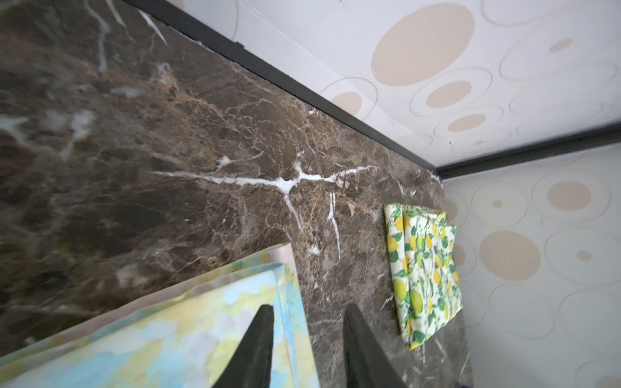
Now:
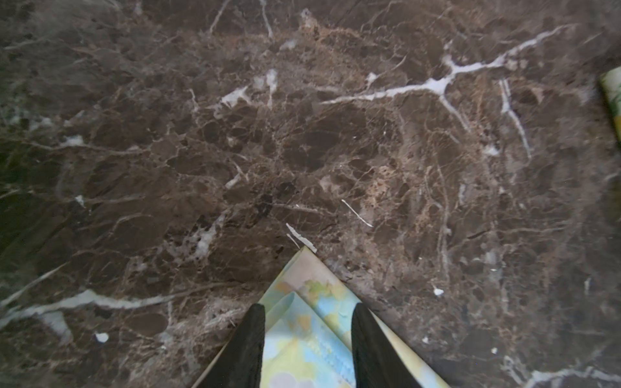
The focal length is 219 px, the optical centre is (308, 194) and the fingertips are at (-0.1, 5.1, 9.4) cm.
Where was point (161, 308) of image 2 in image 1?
out of view
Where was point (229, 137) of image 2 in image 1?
out of view
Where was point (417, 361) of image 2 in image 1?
out of view
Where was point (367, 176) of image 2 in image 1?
[190, 267]
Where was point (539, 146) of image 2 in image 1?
[346, 249]
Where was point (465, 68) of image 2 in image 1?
[309, 177]
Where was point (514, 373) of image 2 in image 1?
out of view
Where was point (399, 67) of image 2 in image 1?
[255, 159]
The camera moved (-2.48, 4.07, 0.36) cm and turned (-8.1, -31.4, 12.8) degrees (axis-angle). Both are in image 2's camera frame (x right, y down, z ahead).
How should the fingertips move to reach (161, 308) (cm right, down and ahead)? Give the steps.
In image 1: out of view, so can't triangulate
Estimated depth: about 12.5 cm
Right of the camera: about -8.4 cm
Down from the camera: about 6.1 cm
From the fingertips = (right, down, depth) - fingertips = (-8.4, 6.1, 12.5) - (-0.1, 5.1, 9.4) = (-8.3, 1.0, 3.1) cm
Between the fingers? no
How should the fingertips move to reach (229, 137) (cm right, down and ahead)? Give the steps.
In image 1: out of view, so can't triangulate
Estimated depth: about 14.5 cm
Right of the camera: about -5.2 cm
Down from the camera: about -3.5 cm
From the fingertips = (right, down, depth) - fingertips = (-5.2, -3.5, 14.5) - (-0.1, 5.1, 9.4) = (-5.1, -8.6, 5.1) cm
Between the fingers? no
